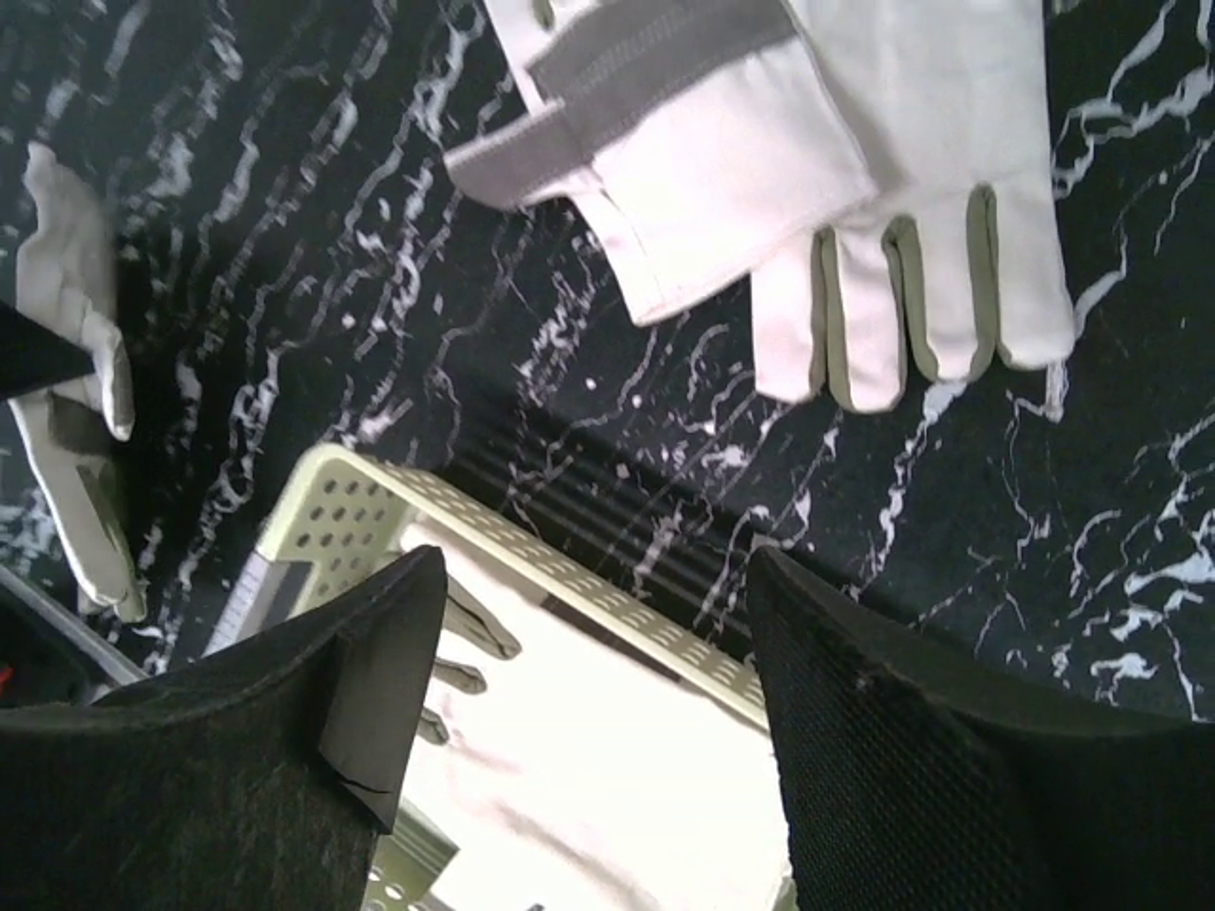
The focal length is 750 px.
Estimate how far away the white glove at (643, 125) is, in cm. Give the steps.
Actual size ≈ 17.4 cm
Endpoints: (486, 204), (804, 45)
Apparent size = √((804 - 486)² + (204 - 45)²) = 356 px
Distance = focal length · actual size / apparent size = 750 · 17.4 / 356 = 36.7 cm
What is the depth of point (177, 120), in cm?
48.2
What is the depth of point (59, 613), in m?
0.486
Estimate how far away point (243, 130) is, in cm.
46.5
